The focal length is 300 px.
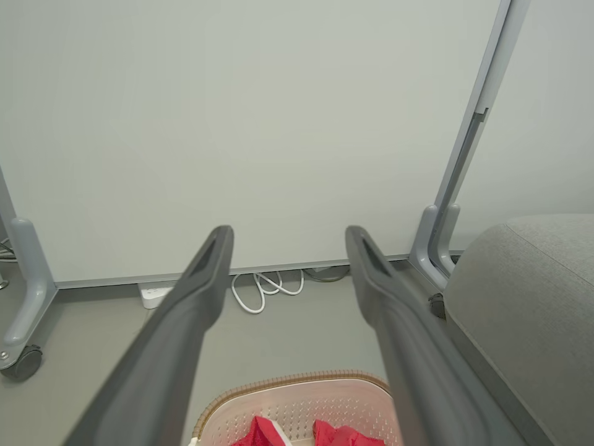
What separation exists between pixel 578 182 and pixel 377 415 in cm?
100.8

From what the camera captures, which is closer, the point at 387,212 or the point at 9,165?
the point at 9,165

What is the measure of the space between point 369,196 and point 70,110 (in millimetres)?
647

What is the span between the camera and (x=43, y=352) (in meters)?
0.61

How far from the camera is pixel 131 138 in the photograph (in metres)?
0.56

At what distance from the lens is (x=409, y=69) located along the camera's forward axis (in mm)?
621

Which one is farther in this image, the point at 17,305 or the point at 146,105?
the point at 17,305

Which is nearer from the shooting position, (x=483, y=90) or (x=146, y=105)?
(x=146, y=105)

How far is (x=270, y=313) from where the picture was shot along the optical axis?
0.77 meters

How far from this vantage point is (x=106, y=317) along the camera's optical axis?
70.5cm

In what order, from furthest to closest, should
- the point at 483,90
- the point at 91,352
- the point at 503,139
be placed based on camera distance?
the point at 503,139, the point at 483,90, the point at 91,352

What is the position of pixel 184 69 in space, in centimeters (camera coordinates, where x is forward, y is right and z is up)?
(52.4, -20.0, 27.2)

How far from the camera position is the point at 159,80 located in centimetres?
52.4

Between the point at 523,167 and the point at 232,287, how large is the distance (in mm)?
889

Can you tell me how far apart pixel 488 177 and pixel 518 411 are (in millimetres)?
584

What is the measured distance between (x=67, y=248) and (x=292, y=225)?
49.7 centimetres

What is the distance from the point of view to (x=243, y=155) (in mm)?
630

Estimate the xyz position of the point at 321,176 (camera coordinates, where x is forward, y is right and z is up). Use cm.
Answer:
(69.9, 5.6, 10.9)

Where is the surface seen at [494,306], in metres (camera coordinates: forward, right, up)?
(0.533, 0.353, -0.149)

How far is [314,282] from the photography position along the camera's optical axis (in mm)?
883

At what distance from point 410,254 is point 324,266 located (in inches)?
10.83

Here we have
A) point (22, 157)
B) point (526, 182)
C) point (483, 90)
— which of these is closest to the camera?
point (22, 157)

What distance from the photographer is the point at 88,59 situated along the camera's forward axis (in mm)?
482
